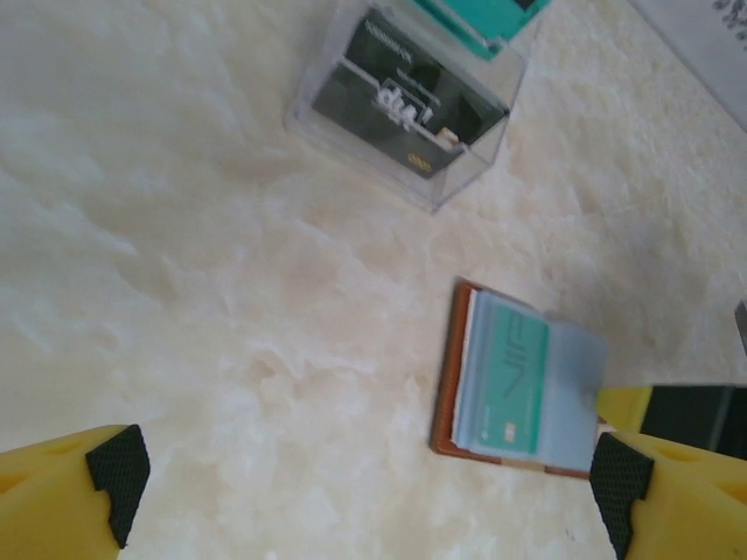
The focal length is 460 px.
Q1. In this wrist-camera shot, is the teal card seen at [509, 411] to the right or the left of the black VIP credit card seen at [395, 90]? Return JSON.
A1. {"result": "right"}

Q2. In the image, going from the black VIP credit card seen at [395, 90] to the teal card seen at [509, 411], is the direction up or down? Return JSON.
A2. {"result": "down"}

